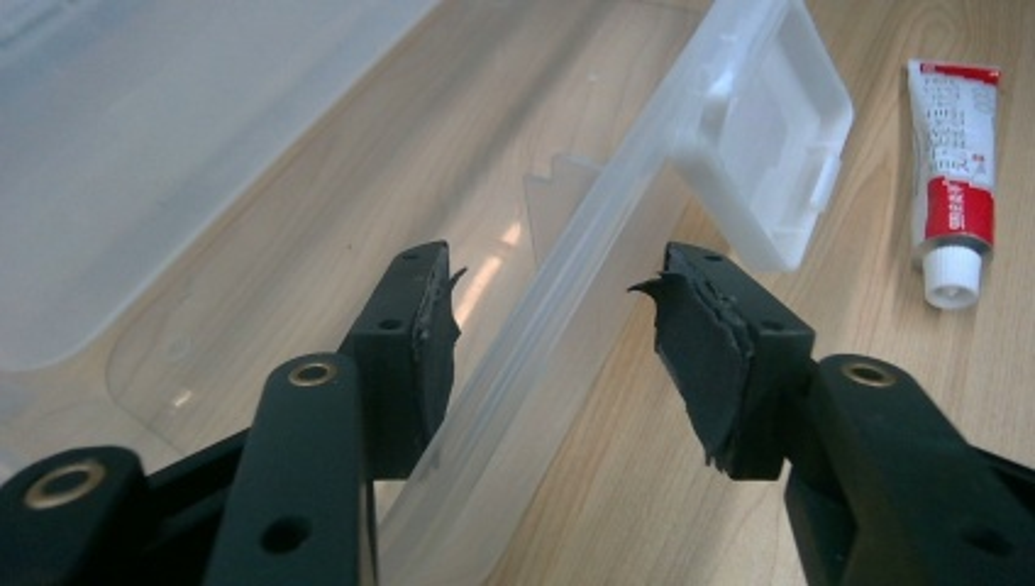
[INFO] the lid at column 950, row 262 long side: 2.0 cm
